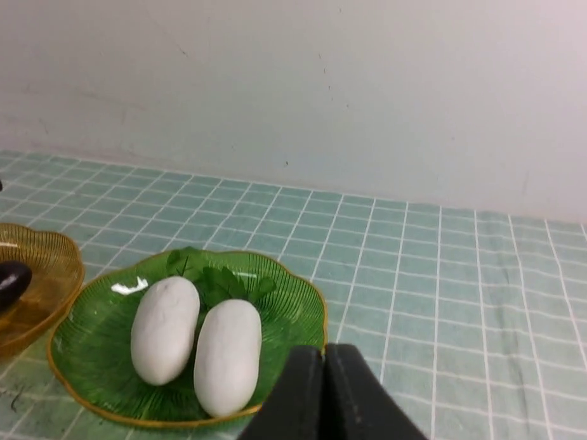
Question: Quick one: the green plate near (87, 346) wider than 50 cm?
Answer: no

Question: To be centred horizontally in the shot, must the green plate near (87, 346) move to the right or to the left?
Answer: right

